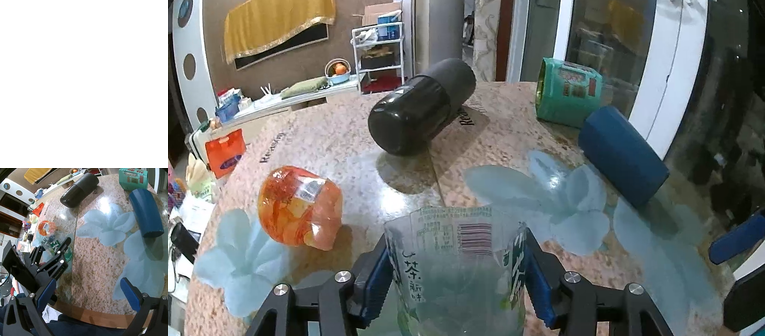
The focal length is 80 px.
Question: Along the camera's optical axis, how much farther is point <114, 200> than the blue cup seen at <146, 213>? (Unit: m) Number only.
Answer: 0.100

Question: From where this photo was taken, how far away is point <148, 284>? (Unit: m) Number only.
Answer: 0.130

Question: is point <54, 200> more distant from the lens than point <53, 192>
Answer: nope

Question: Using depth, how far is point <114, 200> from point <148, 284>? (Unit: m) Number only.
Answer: 0.270

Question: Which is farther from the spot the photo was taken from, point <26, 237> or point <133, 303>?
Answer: point <26, 237>

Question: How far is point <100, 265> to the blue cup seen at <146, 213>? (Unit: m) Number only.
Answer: 0.169

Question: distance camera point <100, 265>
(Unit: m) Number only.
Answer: 0.197

